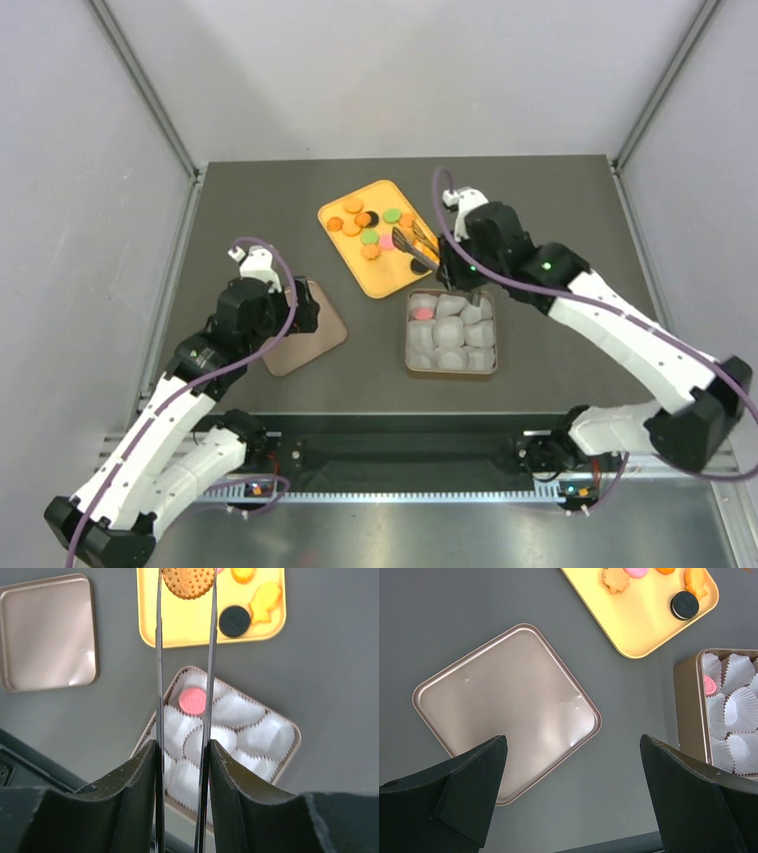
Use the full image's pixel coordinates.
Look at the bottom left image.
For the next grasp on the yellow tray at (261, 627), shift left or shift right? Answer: Right, I think.
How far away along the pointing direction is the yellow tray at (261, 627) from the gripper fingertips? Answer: Close to 23.8 cm.
